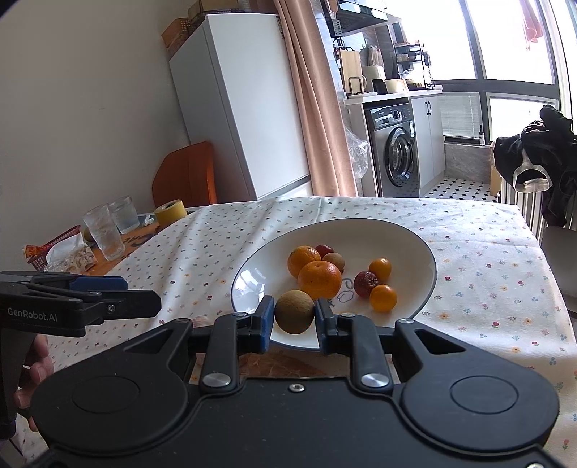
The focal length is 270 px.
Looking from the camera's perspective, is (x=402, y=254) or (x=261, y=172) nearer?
(x=402, y=254)

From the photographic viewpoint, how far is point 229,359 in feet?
0.21

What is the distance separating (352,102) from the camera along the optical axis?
1.44 meters

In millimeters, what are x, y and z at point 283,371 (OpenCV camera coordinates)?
(-4, 105, 188)

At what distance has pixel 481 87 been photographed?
1.74 metres

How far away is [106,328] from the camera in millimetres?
313

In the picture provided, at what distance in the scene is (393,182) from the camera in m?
1.76

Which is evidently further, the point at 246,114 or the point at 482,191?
the point at 482,191

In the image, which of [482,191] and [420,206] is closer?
[420,206]

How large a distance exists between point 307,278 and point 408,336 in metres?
0.19

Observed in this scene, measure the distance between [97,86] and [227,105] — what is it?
82.1 cm

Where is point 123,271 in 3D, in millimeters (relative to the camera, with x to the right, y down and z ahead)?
(-329, 74, 461)

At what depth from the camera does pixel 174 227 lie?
595mm

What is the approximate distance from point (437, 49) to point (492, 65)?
600 mm

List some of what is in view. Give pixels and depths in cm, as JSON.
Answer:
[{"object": "white plate", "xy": [414, 245], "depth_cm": 26.7}, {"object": "dark red wrinkled fruit", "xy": [364, 283], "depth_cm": 25.2}, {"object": "brown kiwi", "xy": [294, 311], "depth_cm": 12.6}, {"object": "yellow tape roll", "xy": [171, 211], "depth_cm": 62.7}]

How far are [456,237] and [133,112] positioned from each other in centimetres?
153.2

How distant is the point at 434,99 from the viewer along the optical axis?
2020 millimetres

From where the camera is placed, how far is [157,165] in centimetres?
135.0
